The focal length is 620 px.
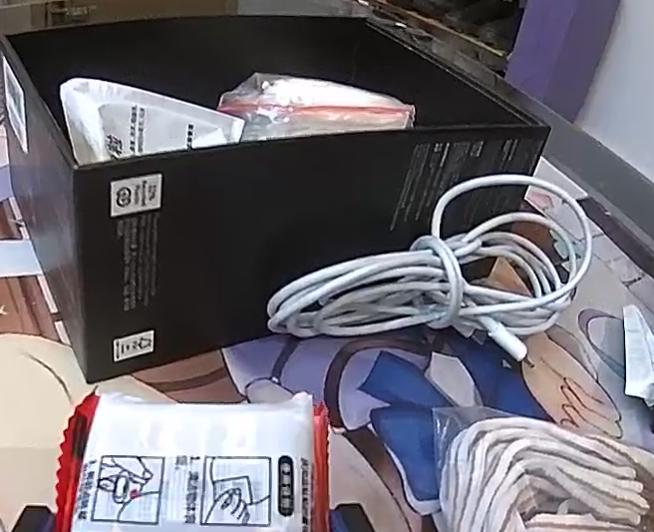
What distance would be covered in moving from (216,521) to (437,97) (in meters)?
0.21

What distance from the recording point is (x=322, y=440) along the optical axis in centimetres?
11.8

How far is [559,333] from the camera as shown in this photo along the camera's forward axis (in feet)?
0.81

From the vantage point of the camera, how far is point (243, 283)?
0.593ft

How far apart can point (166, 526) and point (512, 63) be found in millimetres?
1565

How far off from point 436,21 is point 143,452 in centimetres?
172.6

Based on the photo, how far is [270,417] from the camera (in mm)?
117

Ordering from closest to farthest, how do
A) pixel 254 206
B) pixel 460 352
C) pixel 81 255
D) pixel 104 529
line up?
pixel 104 529 < pixel 81 255 < pixel 254 206 < pixel 460 352

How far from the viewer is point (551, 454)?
0.16 m

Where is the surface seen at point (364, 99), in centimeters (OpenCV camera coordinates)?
(1.5, -6.1, 22.0)

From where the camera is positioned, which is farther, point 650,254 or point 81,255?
point 650,254

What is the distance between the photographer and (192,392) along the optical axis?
17.8 cm

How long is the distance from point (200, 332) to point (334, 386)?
0.151 feet

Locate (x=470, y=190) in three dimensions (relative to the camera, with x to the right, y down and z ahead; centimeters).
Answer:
(5.2, -2.8, 21.5)

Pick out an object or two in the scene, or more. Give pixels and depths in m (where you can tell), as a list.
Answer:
- black box [259,197]: 0.163 m
- coiled white cable [439,286]

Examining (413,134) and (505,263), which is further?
(505,263)

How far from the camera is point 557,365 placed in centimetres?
23.0

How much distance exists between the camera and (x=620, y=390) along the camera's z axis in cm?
23.0
